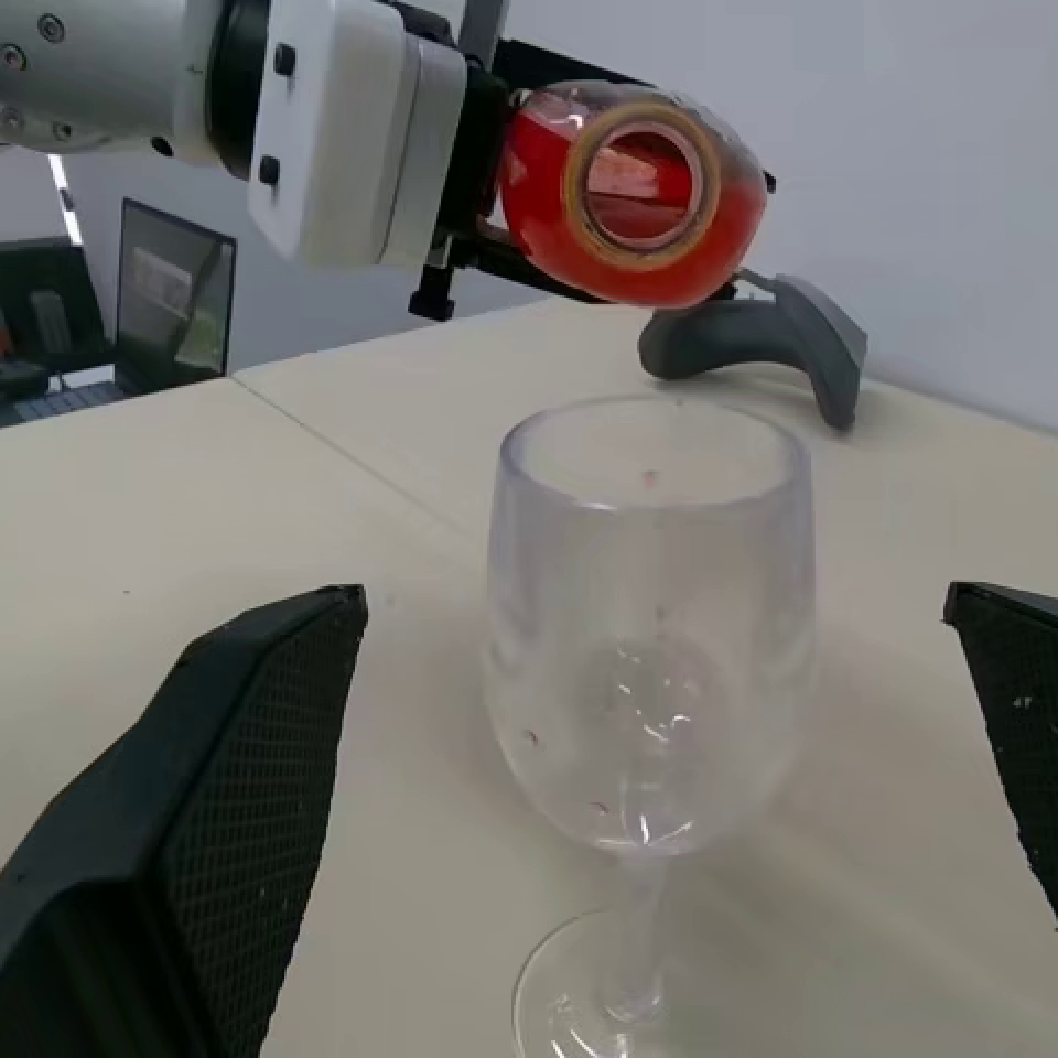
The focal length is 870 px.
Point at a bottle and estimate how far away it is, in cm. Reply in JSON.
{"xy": [633, 197], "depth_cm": 17.6}
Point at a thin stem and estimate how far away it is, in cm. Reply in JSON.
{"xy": [633, 992], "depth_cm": 24.6}
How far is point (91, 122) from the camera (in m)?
0.22
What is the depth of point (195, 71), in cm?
20.8
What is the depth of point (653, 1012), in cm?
24.1
